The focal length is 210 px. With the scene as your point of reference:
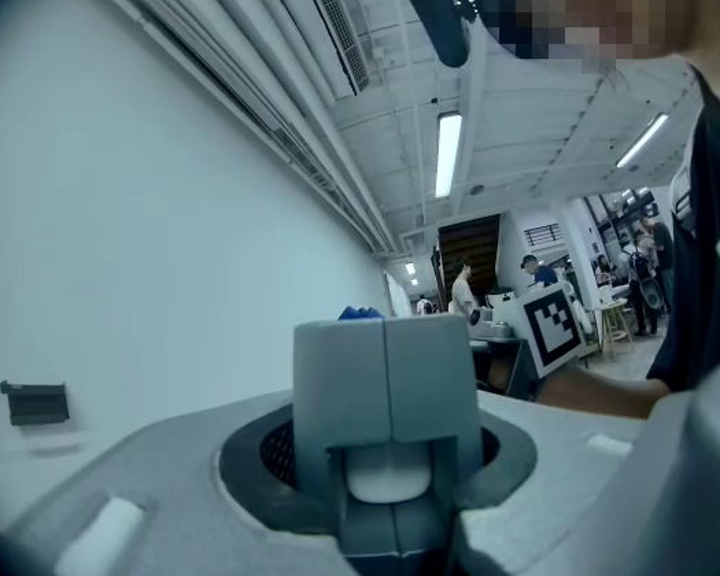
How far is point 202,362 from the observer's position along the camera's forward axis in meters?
0.69

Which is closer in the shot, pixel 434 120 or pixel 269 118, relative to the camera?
pixel 269 118

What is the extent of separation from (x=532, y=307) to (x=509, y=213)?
4.14 metres

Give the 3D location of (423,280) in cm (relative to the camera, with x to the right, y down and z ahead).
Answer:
(144.0, -17.0, 458.6)

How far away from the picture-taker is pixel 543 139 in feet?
5.35

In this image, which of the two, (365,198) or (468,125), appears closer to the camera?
(468,125)

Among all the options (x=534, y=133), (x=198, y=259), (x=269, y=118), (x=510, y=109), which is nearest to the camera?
(x=198, y=259)

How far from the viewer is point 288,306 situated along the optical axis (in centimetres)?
132.1

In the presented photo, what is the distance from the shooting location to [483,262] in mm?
3991

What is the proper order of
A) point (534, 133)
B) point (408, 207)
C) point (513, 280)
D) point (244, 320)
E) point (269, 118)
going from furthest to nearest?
point (513, 280) → point (408, 207) → point (534, 133) → point (269, 118) → point (244, 320)

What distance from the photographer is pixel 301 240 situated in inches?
64.62

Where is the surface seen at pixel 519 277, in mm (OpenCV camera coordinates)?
(2960, -173, 3224)

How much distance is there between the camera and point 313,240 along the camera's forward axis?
6.073ft

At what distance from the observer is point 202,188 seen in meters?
0.82

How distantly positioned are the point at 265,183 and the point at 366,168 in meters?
1.29

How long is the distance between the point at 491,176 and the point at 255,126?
2657 mm

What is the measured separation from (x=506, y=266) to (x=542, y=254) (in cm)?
75.9

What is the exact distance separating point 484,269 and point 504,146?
281.4cm

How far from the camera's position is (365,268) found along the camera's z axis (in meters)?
3.33

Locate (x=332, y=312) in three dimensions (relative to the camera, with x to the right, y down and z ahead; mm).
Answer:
(-252, 220, 1888)

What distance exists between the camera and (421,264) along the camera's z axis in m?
4.35

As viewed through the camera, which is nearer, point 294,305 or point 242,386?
point 242,386

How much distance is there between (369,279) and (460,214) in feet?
6.33
